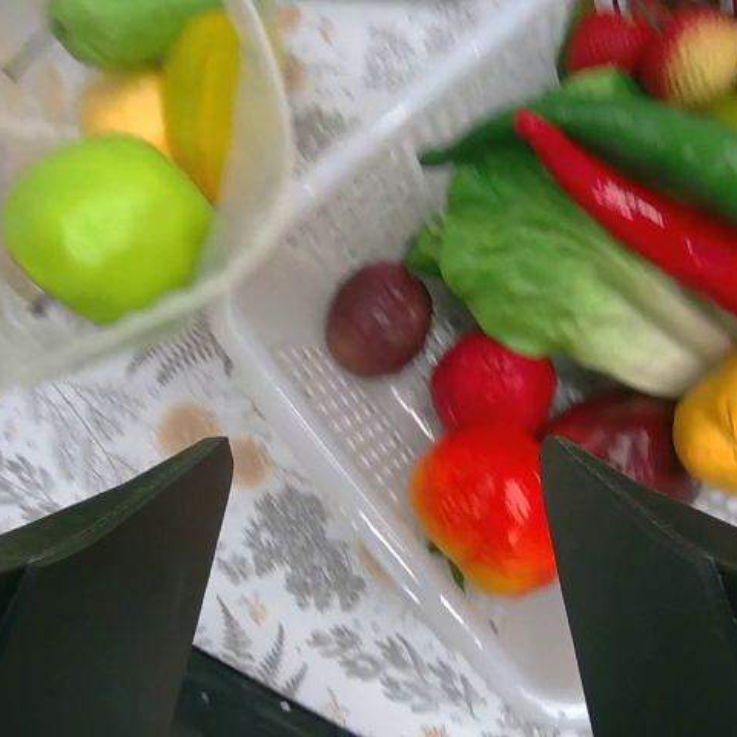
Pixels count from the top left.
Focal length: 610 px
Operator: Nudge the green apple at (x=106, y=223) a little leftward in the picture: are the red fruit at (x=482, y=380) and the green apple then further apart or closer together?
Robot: further apart
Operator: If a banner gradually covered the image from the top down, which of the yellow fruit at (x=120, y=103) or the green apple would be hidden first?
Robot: the yellow fruit
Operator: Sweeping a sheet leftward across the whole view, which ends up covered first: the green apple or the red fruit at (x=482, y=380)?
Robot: the red fruit
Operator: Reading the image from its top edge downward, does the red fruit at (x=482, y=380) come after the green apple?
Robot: yes
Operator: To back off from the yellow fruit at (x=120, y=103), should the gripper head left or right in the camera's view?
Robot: right
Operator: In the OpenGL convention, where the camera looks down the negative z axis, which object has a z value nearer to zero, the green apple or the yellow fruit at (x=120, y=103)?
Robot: the green apple
